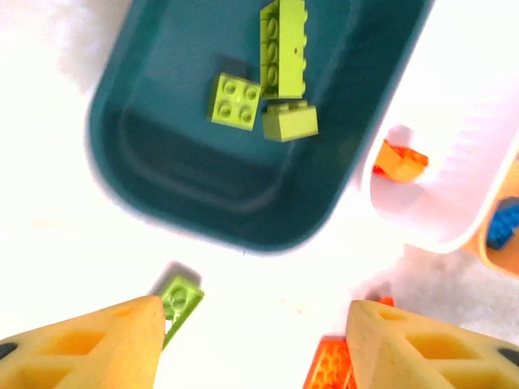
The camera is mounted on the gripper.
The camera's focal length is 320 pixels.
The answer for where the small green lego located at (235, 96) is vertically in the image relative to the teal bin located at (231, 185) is up.
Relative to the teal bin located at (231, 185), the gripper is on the right.
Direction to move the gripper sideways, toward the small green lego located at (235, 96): left.
